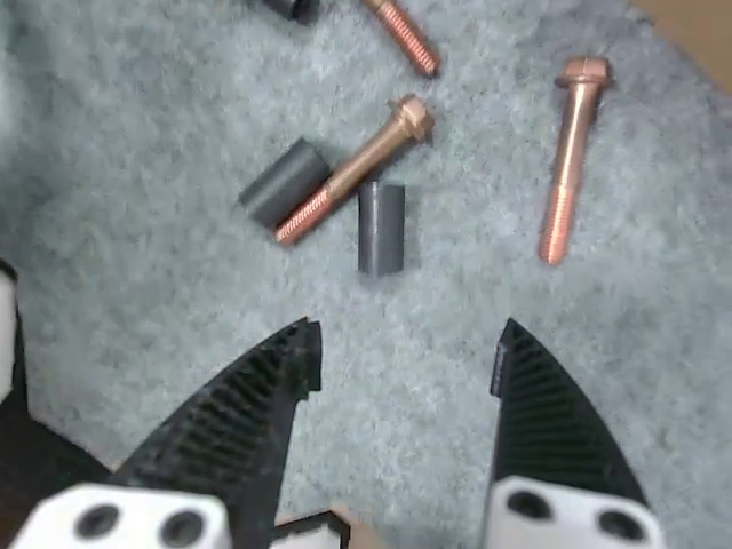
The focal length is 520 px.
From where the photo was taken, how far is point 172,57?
19.4 centimetres

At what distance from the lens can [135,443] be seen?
0.227 meters

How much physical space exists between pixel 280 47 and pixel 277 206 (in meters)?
0.059

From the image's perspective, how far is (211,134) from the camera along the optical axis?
0.199 m

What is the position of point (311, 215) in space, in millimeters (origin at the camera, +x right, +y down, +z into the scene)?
(-18, -20, 196)

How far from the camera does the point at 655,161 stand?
7.70 inches

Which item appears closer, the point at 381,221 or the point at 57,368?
the point at 381,221

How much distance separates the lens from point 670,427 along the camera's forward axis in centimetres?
21.7

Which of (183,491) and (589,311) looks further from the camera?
(589,311)

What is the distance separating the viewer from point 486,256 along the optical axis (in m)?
0.205

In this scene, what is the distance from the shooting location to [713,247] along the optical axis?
0.201 meters

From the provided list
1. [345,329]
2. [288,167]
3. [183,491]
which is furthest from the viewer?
[345,329]

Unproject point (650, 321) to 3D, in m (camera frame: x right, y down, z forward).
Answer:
(0.116, 0.021, 0.208)

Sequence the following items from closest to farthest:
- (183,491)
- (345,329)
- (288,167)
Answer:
(183,491) < (288,167) < (345,329)

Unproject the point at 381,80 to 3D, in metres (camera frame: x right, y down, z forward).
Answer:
(0.008, -0.070, 0.193)

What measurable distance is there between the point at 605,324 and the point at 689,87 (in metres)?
0.093

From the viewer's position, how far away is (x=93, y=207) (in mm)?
205

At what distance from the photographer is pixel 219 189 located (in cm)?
20.3

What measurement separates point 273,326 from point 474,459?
102 millimetres

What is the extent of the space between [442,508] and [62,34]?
0.798 ft

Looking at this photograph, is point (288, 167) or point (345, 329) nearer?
point (288, 167)

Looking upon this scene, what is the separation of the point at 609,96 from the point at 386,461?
0.170 meters

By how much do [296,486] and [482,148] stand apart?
0.532ft
